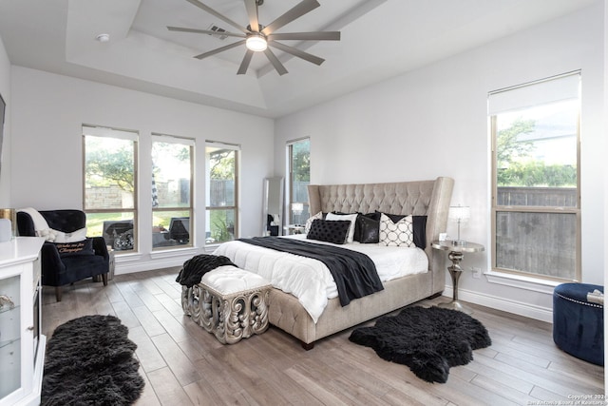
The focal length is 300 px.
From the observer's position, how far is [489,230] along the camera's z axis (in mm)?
3676

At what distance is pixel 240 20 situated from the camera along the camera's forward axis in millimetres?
3895

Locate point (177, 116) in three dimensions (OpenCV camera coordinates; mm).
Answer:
(-2340, -1595, 5621)

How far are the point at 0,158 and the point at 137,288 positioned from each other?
2.19 meters

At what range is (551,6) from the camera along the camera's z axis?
2916 millimetres

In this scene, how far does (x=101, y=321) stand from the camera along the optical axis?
3.06 m

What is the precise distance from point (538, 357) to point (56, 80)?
6656mm

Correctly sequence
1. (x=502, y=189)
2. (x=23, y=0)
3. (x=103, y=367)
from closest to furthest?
(x=103, y=367) < (x=23, y=0) < (x=502, y=189)

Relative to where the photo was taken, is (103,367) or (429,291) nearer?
(103,367)

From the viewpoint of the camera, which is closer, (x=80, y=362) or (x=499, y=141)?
(x=80, y=362)

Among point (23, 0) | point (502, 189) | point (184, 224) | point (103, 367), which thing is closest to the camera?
point (103, 367)

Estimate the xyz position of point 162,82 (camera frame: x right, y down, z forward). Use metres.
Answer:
(-2.23, -1.90, 4.81)

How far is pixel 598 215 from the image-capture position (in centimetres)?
287

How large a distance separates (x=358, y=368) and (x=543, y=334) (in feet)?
6.38

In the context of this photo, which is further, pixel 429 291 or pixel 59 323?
pixel 429 291

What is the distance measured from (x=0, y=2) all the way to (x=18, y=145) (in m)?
2.12

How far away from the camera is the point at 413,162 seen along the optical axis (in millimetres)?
4398

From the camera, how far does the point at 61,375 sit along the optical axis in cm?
214

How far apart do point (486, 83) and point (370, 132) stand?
69.3 inches

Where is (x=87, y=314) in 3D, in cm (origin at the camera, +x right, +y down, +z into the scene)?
(-236, 121, 332)

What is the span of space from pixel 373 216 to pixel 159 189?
3.85 m

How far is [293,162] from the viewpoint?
6742 mm

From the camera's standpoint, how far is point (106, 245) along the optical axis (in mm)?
4656
